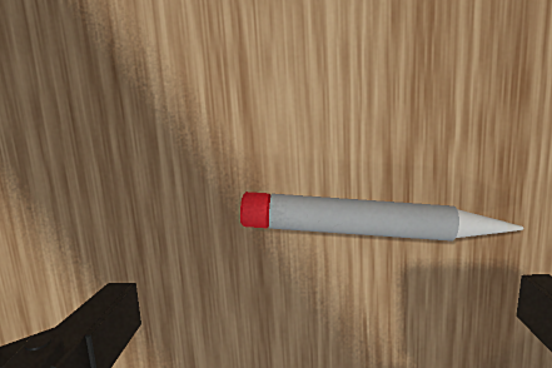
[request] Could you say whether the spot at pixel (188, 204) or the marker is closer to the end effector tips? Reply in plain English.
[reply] Closer one's the marker.
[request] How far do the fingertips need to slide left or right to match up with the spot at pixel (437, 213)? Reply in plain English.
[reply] Close to 0.042 metres right.
